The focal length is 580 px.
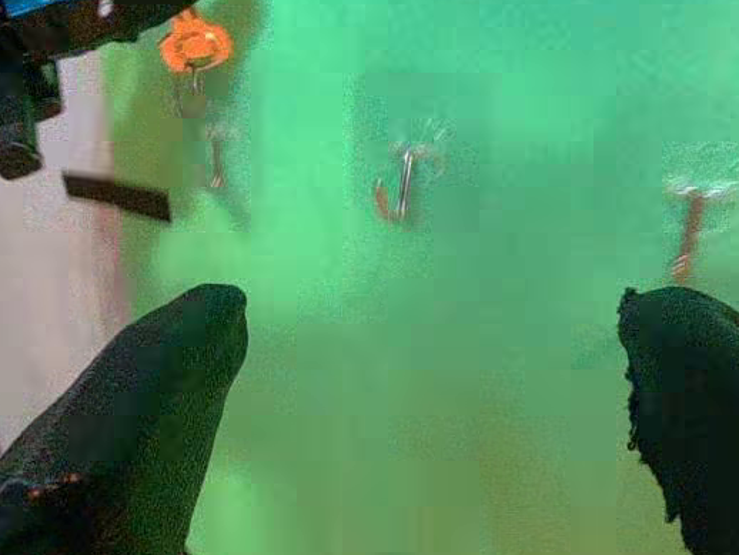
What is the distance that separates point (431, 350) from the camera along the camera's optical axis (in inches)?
8.48

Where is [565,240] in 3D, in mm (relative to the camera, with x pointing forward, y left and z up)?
(169, -58, 11)

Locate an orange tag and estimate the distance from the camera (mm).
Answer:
[194, 47], 225 mm

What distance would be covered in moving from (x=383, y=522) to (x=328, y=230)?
0.441 ft

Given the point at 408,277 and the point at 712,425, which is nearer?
the point at 712,425

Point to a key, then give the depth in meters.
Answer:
(218,159), 0.263 meters

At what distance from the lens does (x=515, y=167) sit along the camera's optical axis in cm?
17.3

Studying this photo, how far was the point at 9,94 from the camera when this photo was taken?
19.2 cm

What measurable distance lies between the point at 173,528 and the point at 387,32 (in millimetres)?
162

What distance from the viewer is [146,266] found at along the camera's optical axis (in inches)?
13.52

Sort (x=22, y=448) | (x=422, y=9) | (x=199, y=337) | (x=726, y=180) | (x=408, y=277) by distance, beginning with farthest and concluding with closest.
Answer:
(x=408, y=277), (x=422, y=9), (x=726, y=180), (x=199, y=337), (x=22, y=448)

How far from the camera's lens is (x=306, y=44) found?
21.1 centimetres

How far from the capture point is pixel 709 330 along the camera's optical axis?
0.08m

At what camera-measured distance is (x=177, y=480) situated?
0.07 m

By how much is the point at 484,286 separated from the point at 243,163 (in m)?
0.12

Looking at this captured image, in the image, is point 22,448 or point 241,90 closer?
point 22,448

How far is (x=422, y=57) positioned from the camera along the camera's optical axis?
18.2cm

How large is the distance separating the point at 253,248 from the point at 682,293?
0.669 feet

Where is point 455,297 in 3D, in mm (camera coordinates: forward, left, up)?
(201, -30, -7)
